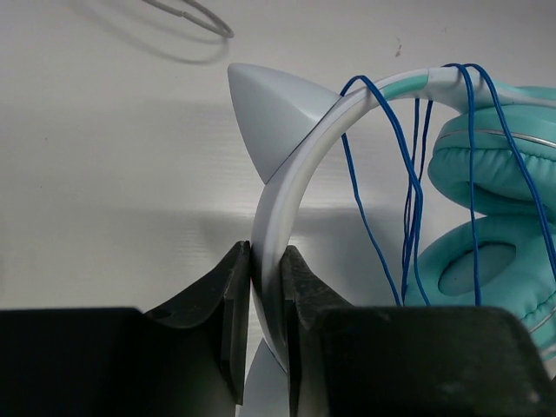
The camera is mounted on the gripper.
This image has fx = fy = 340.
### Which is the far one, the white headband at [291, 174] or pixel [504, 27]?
pixel [504, 27]

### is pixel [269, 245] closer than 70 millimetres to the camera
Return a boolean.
false

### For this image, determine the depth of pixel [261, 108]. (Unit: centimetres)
13.8 centimetres

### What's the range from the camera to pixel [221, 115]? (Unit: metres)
0.267 metres

